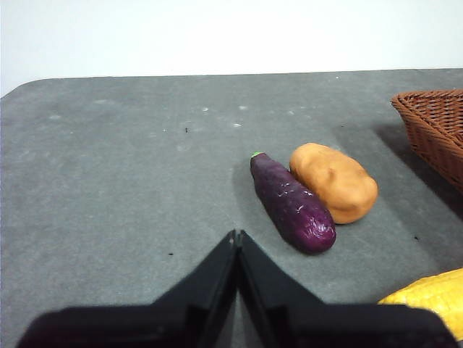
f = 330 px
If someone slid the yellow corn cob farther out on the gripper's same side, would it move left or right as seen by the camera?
right
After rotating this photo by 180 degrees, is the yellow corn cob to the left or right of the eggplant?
left
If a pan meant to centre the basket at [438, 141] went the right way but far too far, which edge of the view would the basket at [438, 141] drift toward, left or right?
left
